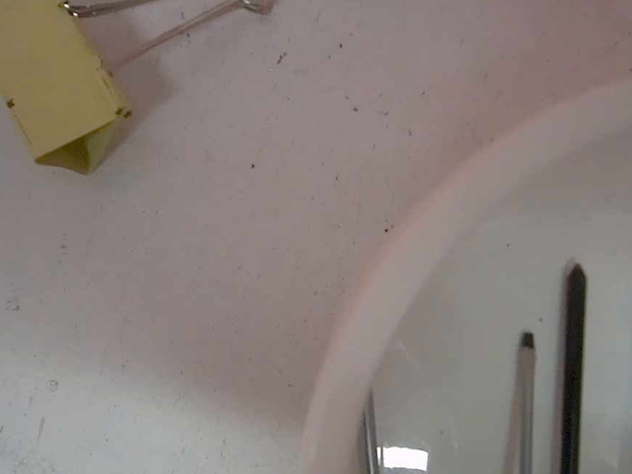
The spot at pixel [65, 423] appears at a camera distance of 16.0 cm.
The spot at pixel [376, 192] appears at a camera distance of 17.6 cm.
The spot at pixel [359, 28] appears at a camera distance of 18.7 cm.
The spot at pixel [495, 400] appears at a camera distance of 14.1 cm.
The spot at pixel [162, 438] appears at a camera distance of 16.0 cm.
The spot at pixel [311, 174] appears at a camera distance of 17.7 cm.
